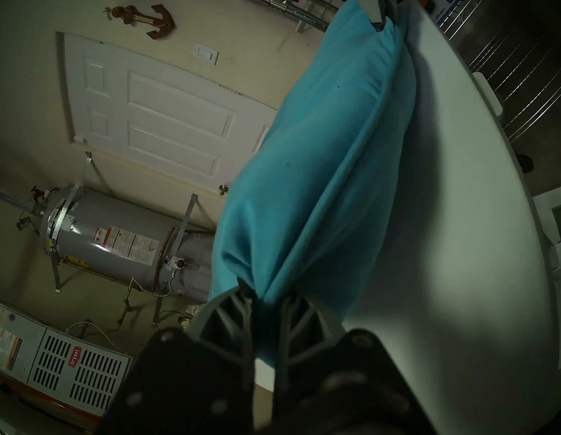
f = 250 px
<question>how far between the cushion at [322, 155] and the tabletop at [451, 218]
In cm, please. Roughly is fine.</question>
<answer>Approximately 10 cm</answer>
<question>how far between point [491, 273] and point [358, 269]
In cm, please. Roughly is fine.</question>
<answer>Approximately 7 cm</answer>
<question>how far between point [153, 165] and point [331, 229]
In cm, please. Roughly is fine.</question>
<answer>Approximately 187 cm</answer>
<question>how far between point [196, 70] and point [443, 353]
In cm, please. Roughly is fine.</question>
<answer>Approximately 138 cm</answer>
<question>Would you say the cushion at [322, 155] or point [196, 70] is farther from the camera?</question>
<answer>Point [196, 70]</answer>
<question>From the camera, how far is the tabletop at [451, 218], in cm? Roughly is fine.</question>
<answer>Approximately 16 cm</answer>
